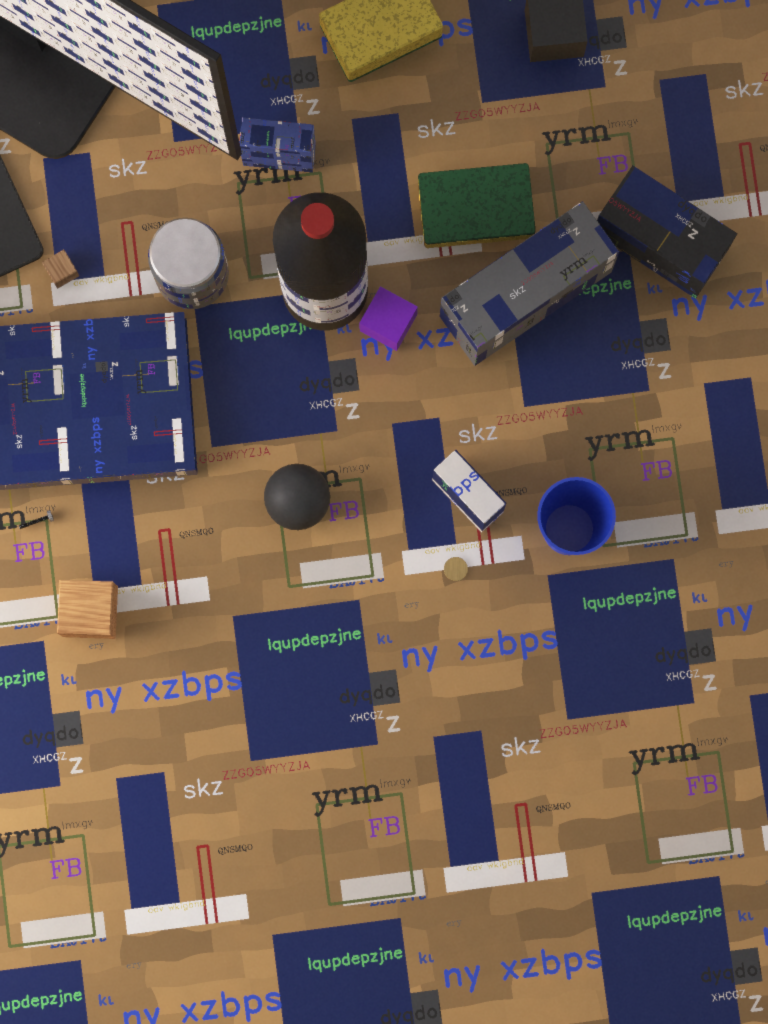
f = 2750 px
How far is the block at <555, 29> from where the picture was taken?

About 2.79 metres

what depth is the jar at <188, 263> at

About 2.71 metres

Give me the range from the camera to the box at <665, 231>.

About 2.74 metres

